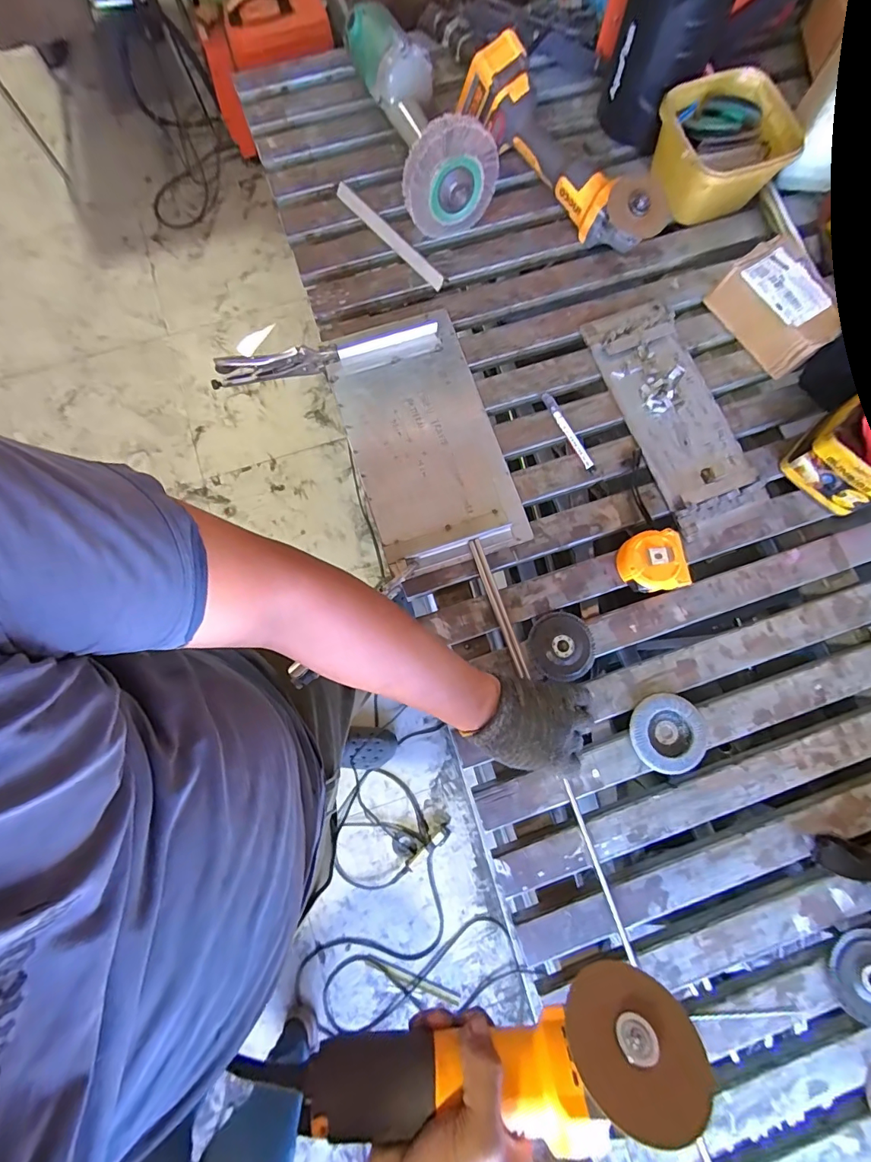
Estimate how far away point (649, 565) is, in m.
0.555
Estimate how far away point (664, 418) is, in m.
0.619
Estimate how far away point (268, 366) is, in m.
0.613
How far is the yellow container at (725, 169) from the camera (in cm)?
65.5
